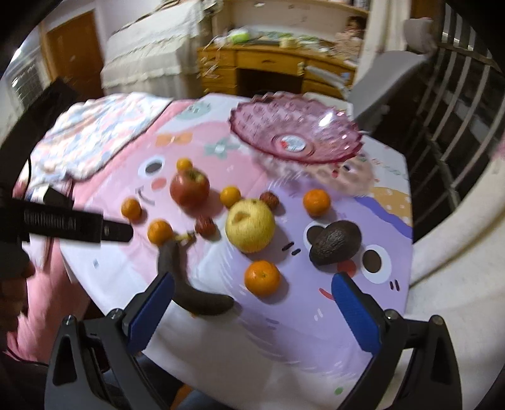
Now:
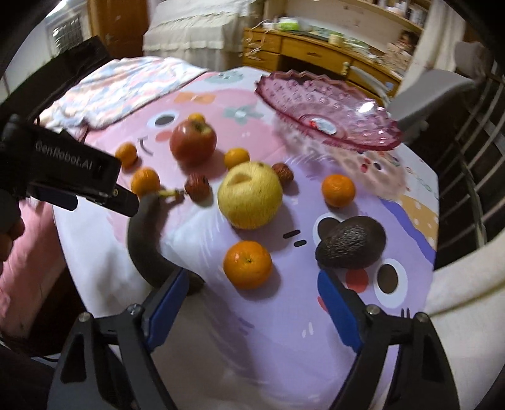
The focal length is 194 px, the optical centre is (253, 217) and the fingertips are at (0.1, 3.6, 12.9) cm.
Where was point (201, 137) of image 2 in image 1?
[197, 185]
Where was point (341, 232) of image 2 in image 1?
[325, 238]
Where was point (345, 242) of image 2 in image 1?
[329, 244]
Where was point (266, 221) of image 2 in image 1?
[267, 243]
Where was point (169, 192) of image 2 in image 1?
[183, 236]
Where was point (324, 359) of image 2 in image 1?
[338, 333]
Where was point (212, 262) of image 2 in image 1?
[234, 283]
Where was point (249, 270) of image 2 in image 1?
[265, 282]
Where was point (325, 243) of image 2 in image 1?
[315, 248]
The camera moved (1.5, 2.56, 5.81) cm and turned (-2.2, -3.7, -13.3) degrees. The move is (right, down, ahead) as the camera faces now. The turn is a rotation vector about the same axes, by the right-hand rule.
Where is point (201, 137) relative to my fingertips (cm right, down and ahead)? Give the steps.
Same point in image 1: (197, 185)
Lens distortion: too large to triangulate
Depth by eye ≈ 21.8 cm
Right of the camera ≈ -6.3 cm
Down from the camera ≈ -9.8 cm
Offset = (right, down, depth) - fingertips = (-6.3, -9.8, 21.8) - (0.1, 3.6, 12.9) = (-6.4, -13.4, 8.9) cm
Between the fingers? no
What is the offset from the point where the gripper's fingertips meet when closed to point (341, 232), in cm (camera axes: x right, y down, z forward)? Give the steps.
Same point in image 1: (325, 238)
Lens distortion: small
Corrected for the turn = (325, 238) rotated by (2.2, 3.7, 13.3) degrees = (333, 249)
Disparity in y = 249 - 232 = 17 px
Pixels from centre = 249 - 217 = 32 px
Depth = (focal length × move down - pixels from centre × move ahead) / disparity = (194 × 2.56 - 32 × 5.81) / 17 = (496.64 - 185.92) / 17 = 310.72 / 17 = 18.3 cm
Right of the camera ≈ 9.1 cm
Down from the camera ≈ 1.6 cm
Offset = (right, down, depth) - fingertips = (9.1, 1.6, 18.3) - (0.1, 3.6, 12.9) = (9.0, -2.0, 5.4) cm
Between the fingers? no
